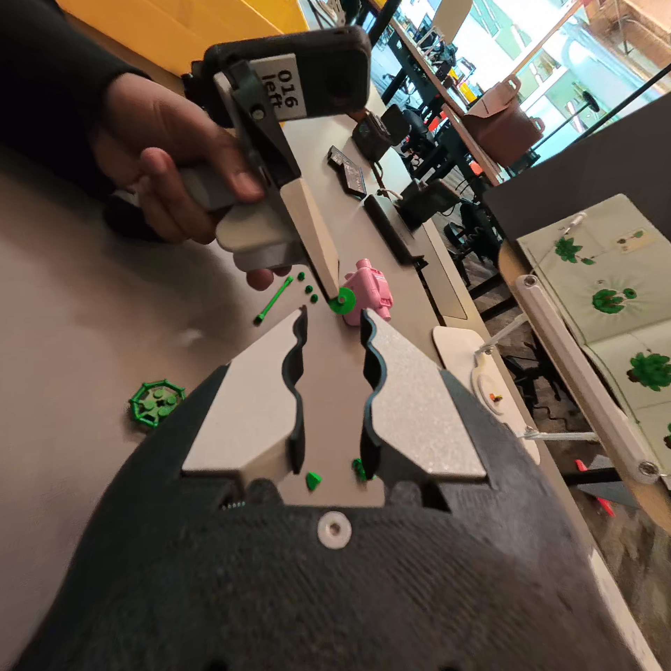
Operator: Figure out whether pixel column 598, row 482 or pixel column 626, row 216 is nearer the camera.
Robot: pixel column 626, row 216
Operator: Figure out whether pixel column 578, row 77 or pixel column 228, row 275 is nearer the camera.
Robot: pixel column 228, row 275
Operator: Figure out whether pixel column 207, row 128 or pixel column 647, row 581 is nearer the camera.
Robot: pixel column 207, row 128
